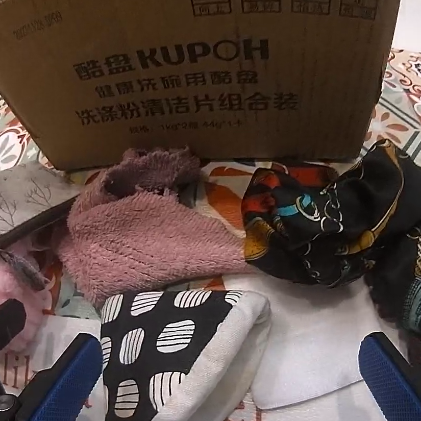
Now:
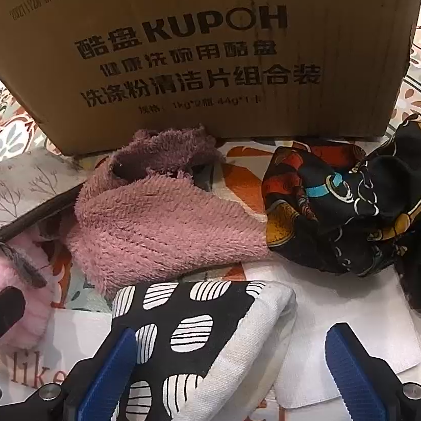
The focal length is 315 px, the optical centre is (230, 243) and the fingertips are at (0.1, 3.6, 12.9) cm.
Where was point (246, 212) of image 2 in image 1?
[226, 228]
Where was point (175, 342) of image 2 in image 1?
[160, 344]
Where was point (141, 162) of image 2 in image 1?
[131, 179]
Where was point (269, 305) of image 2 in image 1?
[245, 312]
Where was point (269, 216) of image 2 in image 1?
[247, 232]
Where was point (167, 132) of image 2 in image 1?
[155, 153]
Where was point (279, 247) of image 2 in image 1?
[255, 261]
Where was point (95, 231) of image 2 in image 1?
[86, 243]
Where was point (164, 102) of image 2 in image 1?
[153, 124]
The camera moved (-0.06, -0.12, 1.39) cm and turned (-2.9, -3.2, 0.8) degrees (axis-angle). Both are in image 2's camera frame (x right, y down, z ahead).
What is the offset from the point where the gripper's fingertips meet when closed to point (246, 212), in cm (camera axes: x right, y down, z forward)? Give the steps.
In image 1: (226, 228)
Lens distortion: small
Without the rotation = (226, 228) rotated by (2.9, 3.2, -0.8) degrees = (243, 212)
Shift in x = 243 - 246 = -3 px, too small to triangulate
Estimated depth ~ 16.3 cm
Right of the camera = (x - centre x) * depth / focal length = (246 - 230) * 16.3 / 315 = 0.8 cm
Down from the camera = (y - centre y) * depth / focal length = (212 - 243) * 16.3 / 315 = -1.6 cm
Offset = (right, down, depth) - fingertips = (0.8, -1.6, 16.3) - (0.1, 3.6, 12.9) = (0.7, -5.2, 3.4) cm
Between the fingers? no
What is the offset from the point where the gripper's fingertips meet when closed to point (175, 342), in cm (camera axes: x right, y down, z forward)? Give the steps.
In image 1: (160, 344)
Lens distortion: small
Without the rotation = (160, 344) rotated by (2.9, 3.2, -0.8) degrees = (180, 327)
Shift in y = 327 - 342 = -15 px
Pixels from centre = 327 - 243 = 84 px
Depth = (focal length * move down - pixels from centre * move ahead) / shift = (315 * (-0.12) - 84 * 1.39) / (-15) = (-37.8 - 116.76) / (-15) = -154.56 / (-15) = 10.3 cm
Right of the camera ~ -1.9 cm
Down from the camera ~ 3.4 cm
Offset = (right, down, depth) - fingertips = (-1.9, 3.4, 10.3) - (0.1, 3.6, 12.9) = (-2.0, -0.2, -2.6) cm
Between the fingers? yes
